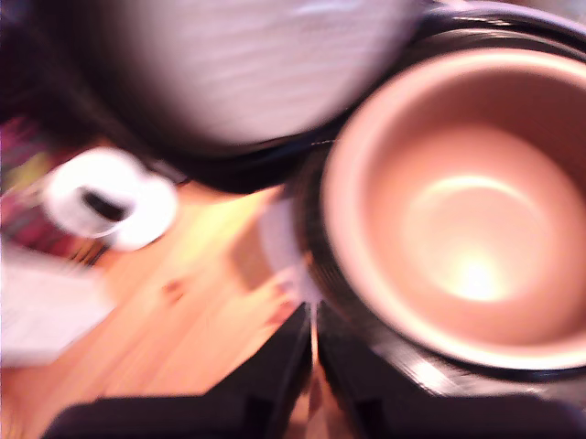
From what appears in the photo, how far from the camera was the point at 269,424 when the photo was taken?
2.81 inches

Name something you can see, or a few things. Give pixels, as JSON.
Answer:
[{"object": "cooker", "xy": [393, 352]}, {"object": "pot", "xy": [467, 210]}]

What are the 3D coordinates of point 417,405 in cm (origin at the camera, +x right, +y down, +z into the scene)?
(1.6, 2.5, 5.6)

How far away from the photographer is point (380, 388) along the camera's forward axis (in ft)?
0.264

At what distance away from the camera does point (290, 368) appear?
9.0cm

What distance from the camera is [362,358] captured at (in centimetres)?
9.2

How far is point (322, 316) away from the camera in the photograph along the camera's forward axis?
0.388 feet

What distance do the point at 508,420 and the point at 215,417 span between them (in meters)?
0.038

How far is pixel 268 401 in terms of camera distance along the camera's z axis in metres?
0.075

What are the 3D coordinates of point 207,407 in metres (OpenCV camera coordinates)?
(-0.012, 0.026, 0.057)

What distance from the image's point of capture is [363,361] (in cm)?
9.1

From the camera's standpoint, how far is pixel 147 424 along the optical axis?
5.4cm
